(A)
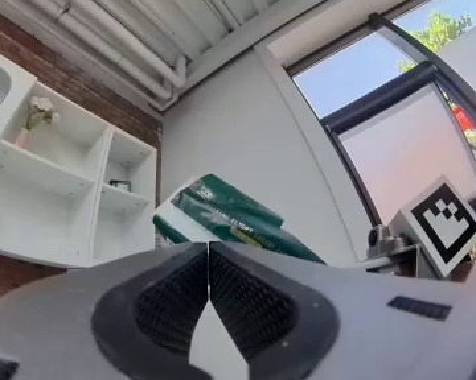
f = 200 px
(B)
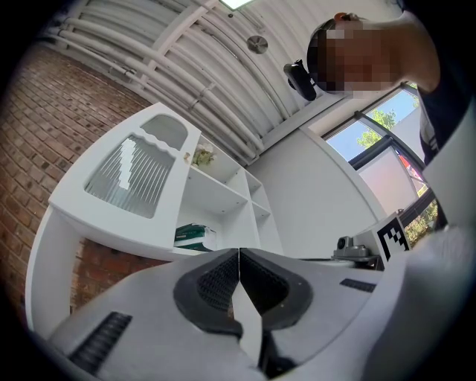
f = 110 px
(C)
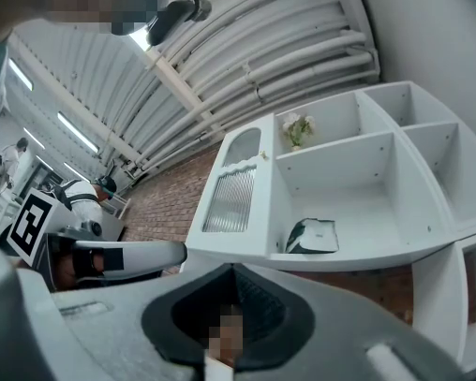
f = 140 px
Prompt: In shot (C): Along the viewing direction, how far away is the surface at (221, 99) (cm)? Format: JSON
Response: {"value_cm": 123.8}

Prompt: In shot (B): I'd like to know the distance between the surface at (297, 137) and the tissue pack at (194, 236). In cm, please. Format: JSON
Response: {"value_cm": 180.6}

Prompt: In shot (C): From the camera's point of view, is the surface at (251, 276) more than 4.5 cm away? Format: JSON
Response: {"value": true}

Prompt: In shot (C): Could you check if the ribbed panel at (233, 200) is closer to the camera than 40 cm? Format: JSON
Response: {"value": false}

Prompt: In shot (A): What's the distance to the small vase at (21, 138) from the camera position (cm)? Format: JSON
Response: {"value_cm": 50.7}

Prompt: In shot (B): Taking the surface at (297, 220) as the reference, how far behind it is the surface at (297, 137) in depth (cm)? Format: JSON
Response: {"value_cm": 43.0}

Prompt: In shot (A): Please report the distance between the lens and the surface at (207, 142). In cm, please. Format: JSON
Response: {"value_cm": 141.5}

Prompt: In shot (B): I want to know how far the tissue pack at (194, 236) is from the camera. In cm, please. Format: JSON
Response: {"value_cm": 30.4}

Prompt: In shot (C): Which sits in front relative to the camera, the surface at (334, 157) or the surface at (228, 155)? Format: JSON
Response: {"value": "surface at (334, 157)"}

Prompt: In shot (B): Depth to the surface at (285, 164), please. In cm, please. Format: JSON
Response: {"value_cm": 144.6}

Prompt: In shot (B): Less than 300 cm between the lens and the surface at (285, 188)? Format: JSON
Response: {"value": true}

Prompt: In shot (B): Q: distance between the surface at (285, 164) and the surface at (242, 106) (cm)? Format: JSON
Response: {"value_cm": 103.3}

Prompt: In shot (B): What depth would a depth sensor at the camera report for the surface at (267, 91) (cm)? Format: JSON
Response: {"value_cm": 125.8}

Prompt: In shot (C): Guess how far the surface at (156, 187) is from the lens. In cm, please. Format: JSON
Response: {"value_cm": 210.7}

